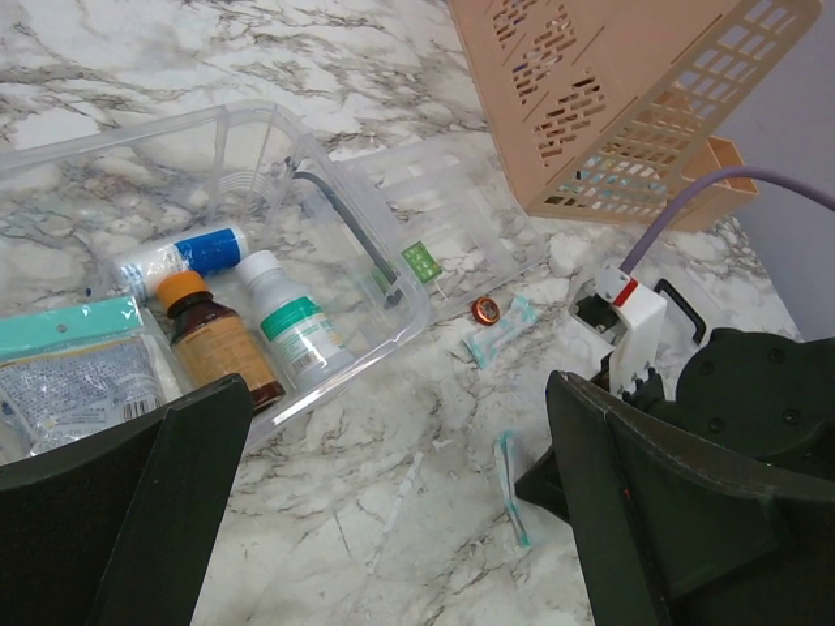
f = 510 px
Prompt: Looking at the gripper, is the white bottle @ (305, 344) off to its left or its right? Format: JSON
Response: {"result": "left"}

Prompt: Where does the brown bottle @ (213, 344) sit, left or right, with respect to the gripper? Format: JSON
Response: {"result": "left"}

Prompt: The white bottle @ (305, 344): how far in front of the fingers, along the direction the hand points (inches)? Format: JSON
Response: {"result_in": 4.6}

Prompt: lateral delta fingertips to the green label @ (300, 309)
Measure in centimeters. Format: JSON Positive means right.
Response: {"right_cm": -7.0}

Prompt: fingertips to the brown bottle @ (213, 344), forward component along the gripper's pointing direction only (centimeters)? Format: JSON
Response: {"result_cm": 10.1}

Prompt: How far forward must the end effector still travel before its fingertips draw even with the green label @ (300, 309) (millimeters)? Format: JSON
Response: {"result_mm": 137}

